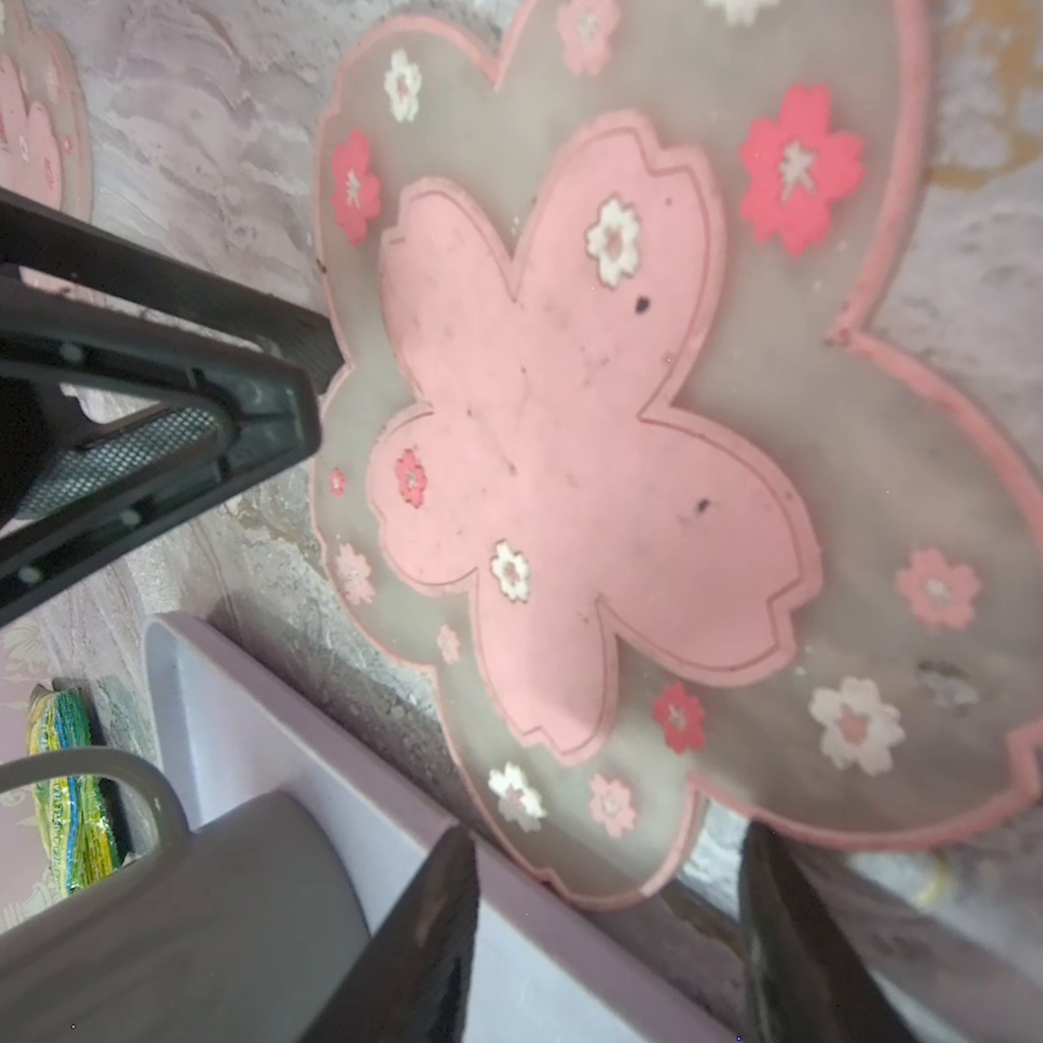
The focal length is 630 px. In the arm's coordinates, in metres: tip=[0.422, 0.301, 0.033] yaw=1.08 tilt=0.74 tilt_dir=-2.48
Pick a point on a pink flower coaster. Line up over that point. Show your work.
Pink flower coaster: at (706, 548)
Going straight down, the gripper lands at: (658, 802)
Error right in the image ≈ 0.009 m
Error up in the image ≈ 0.043 m
Image right, in the arm's axes = (cos(yaw), sin(yaw)) = (cos(1.08), sin(1.08)) = (0.471, 0.882)
Image up, in the arm's axes = (-sin(yaw), cos(yaw)) = (-0.882, 0.471)
Move = error right × image right + error up × image up = 0.009 × (0.471, 0.882) + 0.043 × (-0.882, 0.471) = (-0.034, 0.028) m
New position = tip + move = (0.422, 0.301) + (-0.034, 0.028) = (0.388, 0.329) m
Length of the move = √((-0.034)² + 0.028²) = 0.044 m
Lined up before moving (within 0.02 m)? 0.044 ≥ 0.02, so no
